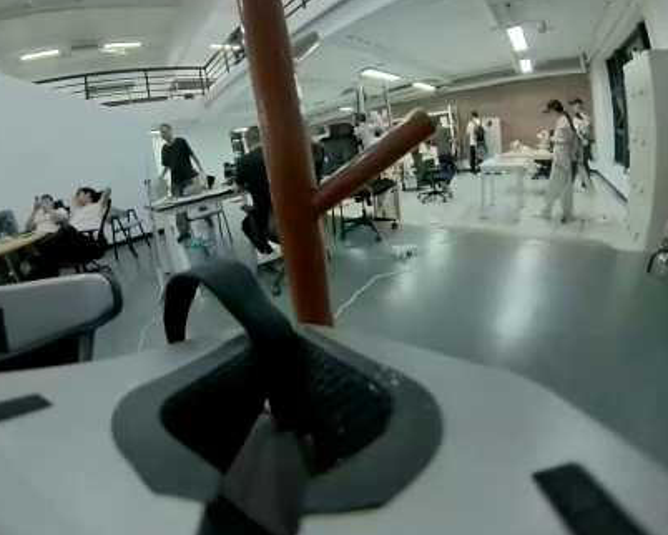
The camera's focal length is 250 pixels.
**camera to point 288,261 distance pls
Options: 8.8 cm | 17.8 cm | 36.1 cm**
17.8 cm

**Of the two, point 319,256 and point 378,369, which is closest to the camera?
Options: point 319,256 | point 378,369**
point 378,369

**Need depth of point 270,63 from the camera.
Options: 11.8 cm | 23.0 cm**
11.8 cm

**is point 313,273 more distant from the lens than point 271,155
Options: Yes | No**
Yes

